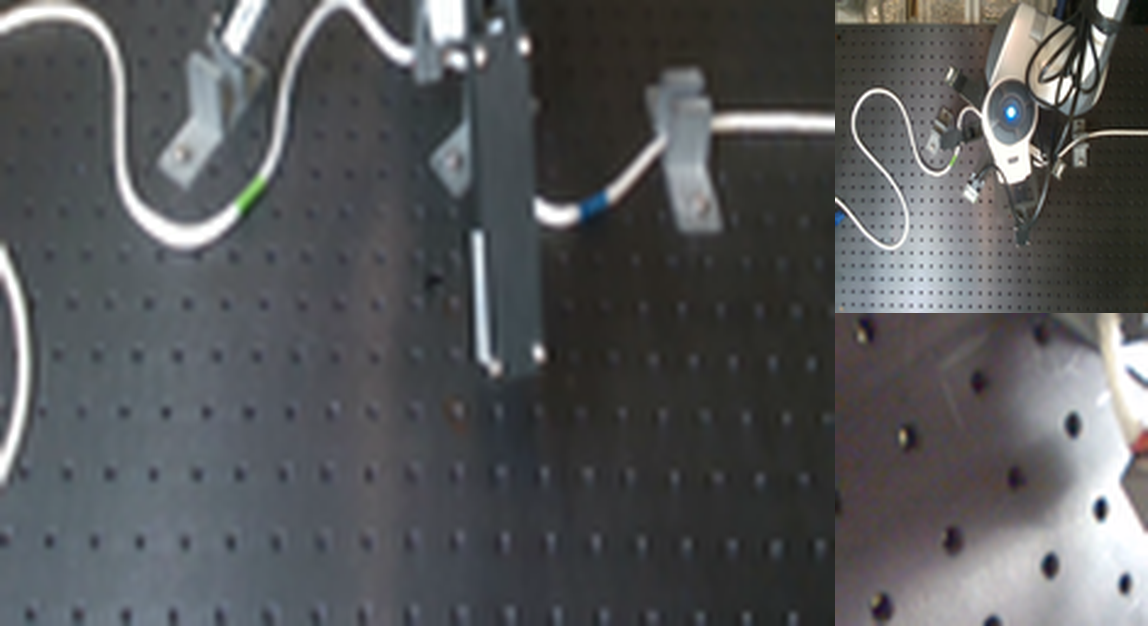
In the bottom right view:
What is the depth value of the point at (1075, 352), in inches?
6.2 in, roughly.
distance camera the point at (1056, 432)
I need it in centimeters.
I'd estimate 15.4 cm.
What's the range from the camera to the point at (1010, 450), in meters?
Looks like 0.146 m.
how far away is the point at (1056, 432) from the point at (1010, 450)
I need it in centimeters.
Somewhere around 1.8 cm.
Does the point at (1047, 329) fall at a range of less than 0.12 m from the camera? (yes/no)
No.
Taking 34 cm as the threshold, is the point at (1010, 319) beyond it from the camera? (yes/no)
No.
